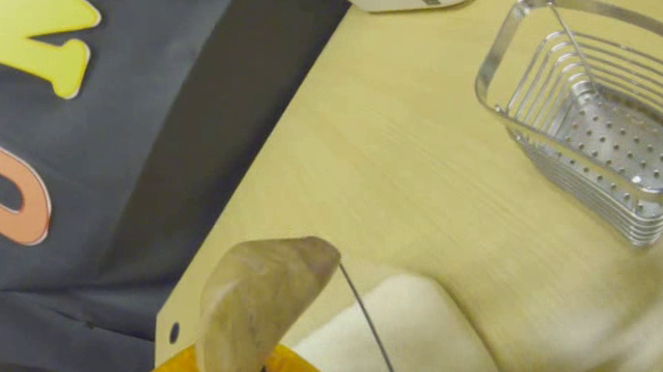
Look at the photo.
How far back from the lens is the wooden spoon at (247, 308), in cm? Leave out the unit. 9
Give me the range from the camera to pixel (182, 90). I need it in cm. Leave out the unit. 50
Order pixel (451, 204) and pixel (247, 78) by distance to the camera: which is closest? pixel (451, 204)
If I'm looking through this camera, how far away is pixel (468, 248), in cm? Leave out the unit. 24
